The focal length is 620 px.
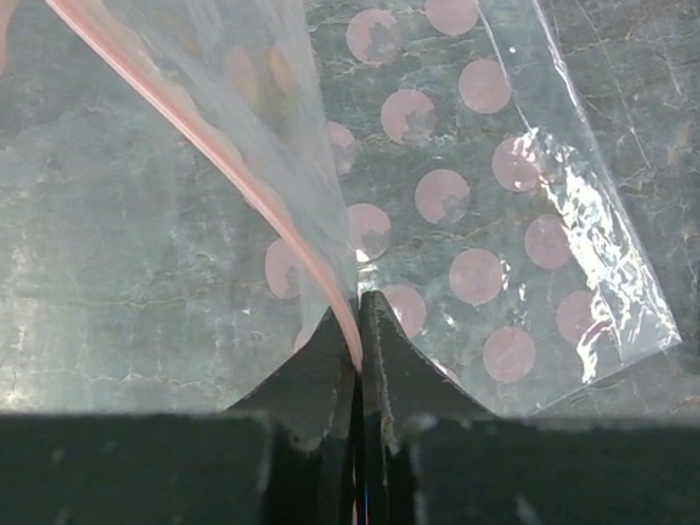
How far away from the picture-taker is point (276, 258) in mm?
275

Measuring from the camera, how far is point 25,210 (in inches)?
10.18

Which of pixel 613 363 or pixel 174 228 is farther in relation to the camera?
pixel 613 363

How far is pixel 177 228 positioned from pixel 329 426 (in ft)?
0.69

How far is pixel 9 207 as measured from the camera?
25.8cm

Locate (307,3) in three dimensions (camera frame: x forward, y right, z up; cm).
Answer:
(27.6, -1.9, 11.7)

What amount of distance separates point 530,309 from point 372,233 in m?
0.08

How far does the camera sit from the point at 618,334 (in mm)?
300

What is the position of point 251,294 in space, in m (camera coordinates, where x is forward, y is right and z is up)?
(0.273, -0.043, -0.014)

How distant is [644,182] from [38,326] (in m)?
0.29

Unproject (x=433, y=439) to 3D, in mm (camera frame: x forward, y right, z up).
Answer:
(34, 5, -10)

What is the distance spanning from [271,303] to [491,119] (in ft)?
0.44

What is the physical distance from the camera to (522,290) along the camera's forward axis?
0.29 m

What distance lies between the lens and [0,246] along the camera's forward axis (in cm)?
25.7

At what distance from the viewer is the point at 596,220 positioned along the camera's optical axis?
0.30 m

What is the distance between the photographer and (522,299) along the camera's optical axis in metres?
0.29

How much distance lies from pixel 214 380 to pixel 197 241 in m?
0.06

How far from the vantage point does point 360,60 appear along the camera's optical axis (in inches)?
11.01

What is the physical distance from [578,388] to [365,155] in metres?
0.15

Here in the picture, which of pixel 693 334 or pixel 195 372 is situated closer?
pixel 195 372

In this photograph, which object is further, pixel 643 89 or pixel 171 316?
pixel 643 89
